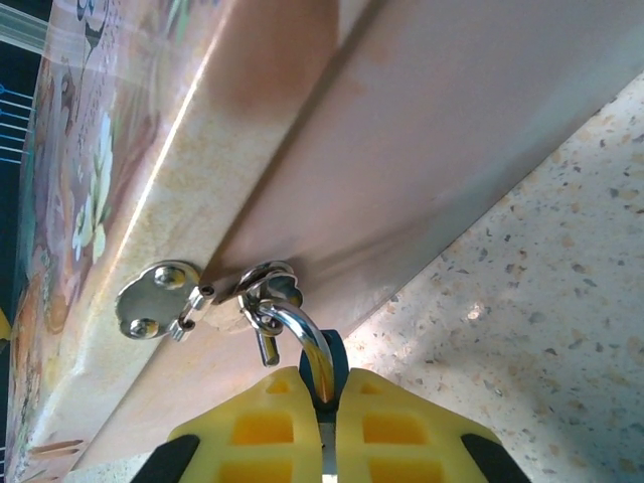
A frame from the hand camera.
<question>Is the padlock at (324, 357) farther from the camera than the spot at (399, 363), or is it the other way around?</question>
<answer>The spot at (399, 363).</answer>
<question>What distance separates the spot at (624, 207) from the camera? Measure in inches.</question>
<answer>About 3.3 in.</answer>
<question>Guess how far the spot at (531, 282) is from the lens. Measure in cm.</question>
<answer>About 9.6 cm.</answer>
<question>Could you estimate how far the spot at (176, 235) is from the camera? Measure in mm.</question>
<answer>About 60 mm.</answer>
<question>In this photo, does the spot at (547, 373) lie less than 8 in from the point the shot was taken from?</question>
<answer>Yes.</answer>
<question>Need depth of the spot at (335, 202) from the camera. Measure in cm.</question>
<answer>About 7.2 cm.</answer>
